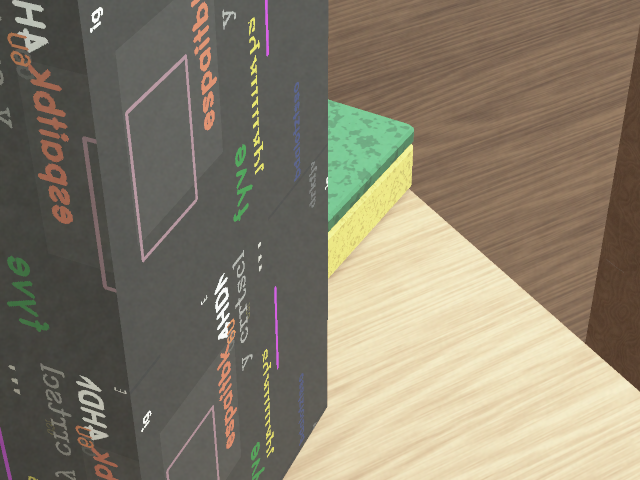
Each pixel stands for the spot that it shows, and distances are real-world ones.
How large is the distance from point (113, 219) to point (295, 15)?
0.238 feet

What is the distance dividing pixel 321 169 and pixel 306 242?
18mm

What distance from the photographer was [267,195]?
275 millimetres

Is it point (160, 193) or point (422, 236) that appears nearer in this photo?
point (160, 193)

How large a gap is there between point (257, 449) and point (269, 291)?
0.146ft

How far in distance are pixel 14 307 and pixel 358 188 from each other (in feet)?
0.585

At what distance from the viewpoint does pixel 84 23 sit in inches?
7.50

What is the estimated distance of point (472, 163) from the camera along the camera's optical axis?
5.237 ft

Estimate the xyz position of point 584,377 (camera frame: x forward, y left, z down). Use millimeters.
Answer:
(367, -76, 40)

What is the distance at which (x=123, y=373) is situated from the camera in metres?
0.235

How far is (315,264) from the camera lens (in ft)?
1.039

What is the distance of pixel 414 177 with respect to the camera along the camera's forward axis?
1.573 metres

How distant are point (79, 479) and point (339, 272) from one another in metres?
0.159

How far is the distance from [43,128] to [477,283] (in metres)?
0.219

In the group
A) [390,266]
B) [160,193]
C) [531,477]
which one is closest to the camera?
[160,193]

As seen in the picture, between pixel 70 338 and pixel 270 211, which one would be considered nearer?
pixel 70 338

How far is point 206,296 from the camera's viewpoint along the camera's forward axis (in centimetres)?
25.9

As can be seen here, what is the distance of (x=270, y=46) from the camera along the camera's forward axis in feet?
0.842

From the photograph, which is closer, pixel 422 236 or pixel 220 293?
pixel 220 293

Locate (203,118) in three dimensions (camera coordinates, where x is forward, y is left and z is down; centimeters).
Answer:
(23.6, 2.2, -2.3)

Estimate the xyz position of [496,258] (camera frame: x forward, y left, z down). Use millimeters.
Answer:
(1448, -200, 21)

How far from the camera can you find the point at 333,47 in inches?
71.85

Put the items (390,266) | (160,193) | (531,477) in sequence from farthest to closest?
1. (390,266)
2. (531,477)
3. (160,193)
